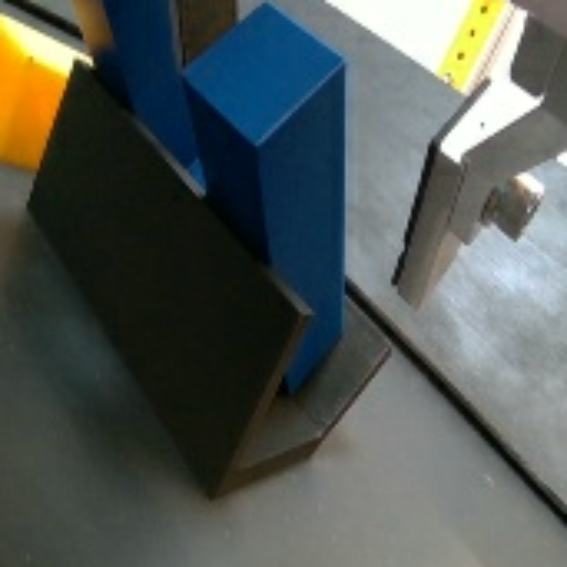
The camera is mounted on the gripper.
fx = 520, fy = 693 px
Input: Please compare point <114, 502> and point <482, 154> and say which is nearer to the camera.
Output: Point <482, 154>.
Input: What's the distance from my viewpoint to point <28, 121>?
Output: 8.4 inches.
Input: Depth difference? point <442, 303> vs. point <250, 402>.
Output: 9.0 inches.
